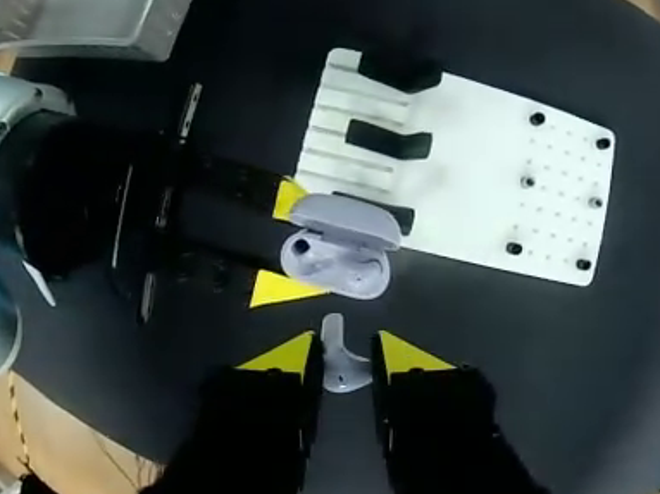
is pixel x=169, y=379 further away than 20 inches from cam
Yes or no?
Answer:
no
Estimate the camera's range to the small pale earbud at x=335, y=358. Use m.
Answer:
~0.110 meters
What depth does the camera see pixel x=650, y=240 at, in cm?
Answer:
~27.9 centimeters
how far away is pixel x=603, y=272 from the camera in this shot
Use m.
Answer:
~0.289 meters
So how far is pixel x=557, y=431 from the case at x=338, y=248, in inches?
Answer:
~13.9 inches
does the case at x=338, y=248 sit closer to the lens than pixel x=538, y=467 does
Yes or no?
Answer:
yes
